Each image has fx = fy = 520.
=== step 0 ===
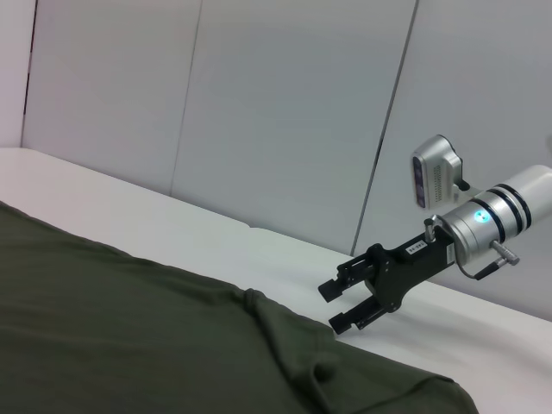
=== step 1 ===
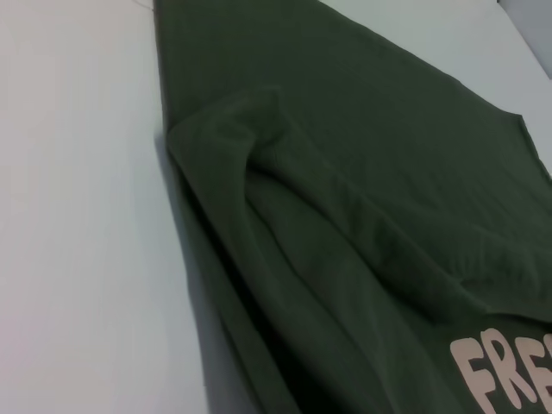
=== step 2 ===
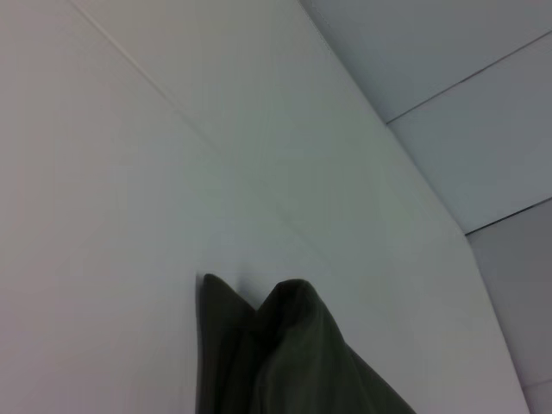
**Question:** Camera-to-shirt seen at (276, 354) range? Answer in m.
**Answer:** 0.287

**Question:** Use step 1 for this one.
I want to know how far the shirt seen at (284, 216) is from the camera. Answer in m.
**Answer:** 0.281

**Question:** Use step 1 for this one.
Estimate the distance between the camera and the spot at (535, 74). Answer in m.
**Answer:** 0.928

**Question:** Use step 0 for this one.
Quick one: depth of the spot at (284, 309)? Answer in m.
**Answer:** 0.589

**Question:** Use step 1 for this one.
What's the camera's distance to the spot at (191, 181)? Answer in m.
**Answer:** 0.249

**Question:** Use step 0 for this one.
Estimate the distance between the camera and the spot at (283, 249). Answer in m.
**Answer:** 0.853

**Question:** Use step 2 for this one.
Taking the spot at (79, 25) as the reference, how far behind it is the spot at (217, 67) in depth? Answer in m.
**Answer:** 0.148

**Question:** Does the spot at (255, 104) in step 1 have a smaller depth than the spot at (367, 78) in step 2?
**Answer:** yes

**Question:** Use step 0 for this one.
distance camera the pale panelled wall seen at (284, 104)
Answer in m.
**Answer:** 0.919

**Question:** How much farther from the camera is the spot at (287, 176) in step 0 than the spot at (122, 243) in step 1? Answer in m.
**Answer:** 0.719

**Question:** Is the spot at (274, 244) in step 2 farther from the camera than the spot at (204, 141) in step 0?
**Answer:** no

